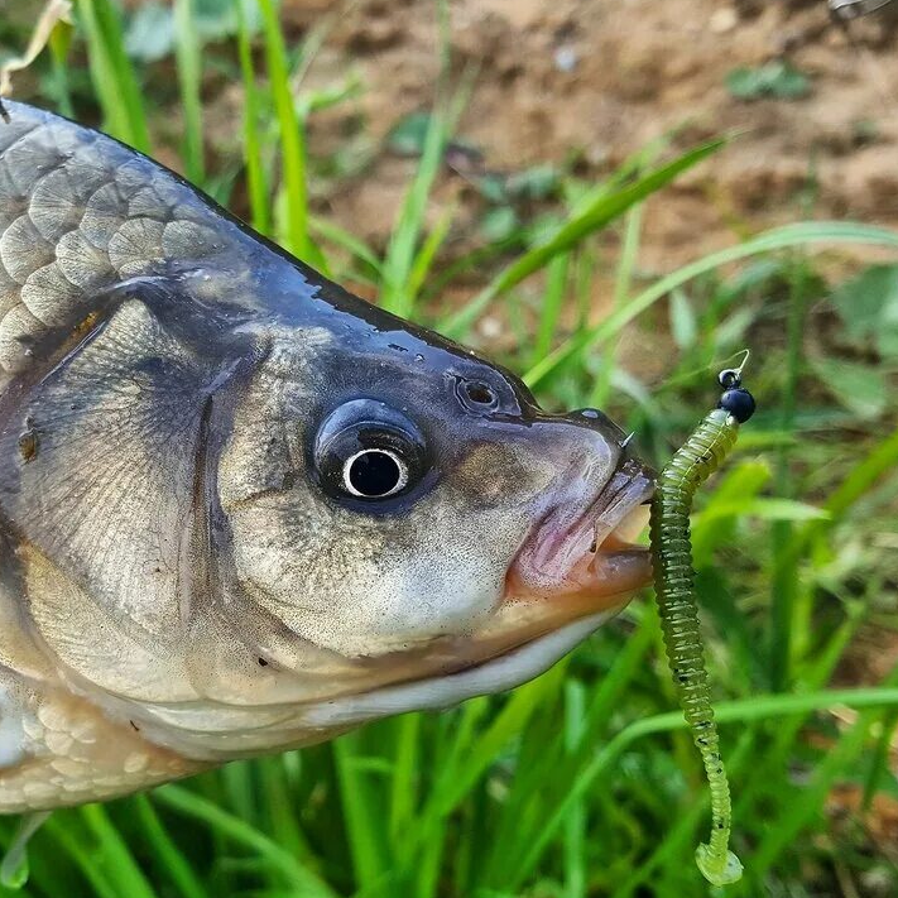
how far away is the green grass blade @ x=579, y=233 from the camera in this shot
24.5 cm

How far into the scene is point x=22, y=681, counting from the camera?
19.9 cm

how far is the green grass blade @ x=579, y=233 from point x=254, y=282 in real life
6.4 cm

